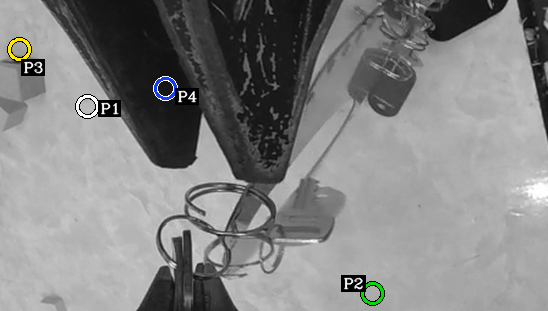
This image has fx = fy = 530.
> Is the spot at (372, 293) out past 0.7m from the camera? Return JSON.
{"answer": false}
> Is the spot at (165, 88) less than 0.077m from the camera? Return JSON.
{"answer": false}
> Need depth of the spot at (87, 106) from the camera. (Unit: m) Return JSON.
{"answer_m": 0.442}
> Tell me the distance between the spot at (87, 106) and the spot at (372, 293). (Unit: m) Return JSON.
{"answer_m": 0.278}
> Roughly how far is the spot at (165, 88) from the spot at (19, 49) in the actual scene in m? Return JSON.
{"answer_m": 0.383}
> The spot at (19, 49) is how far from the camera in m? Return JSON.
{"answer_m": 0.446}
